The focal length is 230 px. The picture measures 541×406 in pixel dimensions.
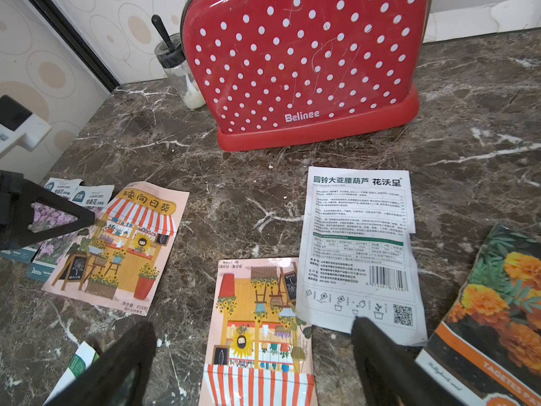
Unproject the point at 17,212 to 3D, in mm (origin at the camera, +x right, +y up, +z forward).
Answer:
(-251, -9, 204)

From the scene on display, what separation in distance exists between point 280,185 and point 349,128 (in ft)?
0.365

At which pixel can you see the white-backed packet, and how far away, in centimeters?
(359,245), 24.7 centimeters

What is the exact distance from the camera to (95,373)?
0.062m

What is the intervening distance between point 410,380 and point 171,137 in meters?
0.470

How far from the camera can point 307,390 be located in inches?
7.85

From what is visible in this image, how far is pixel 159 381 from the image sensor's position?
0.232 m

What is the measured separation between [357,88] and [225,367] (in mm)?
308

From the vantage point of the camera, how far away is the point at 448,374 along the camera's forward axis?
183 mm

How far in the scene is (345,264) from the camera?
24.2 centimetres

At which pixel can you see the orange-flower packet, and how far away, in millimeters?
(518, 309), 195 millimeters

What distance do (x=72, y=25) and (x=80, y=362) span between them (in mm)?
732

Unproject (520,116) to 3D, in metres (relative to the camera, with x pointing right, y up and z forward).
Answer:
(0.280, 0.091, 0.279)

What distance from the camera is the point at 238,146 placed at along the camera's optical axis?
340 millimetres

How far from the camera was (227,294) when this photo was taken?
257 millimetres

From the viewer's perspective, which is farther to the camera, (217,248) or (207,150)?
(207,150)

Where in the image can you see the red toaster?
(302, 69)

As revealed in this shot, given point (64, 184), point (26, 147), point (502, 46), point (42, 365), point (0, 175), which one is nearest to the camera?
point (0, 175)

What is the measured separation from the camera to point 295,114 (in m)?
0.292

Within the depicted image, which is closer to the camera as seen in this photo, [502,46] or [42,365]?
[42,365]
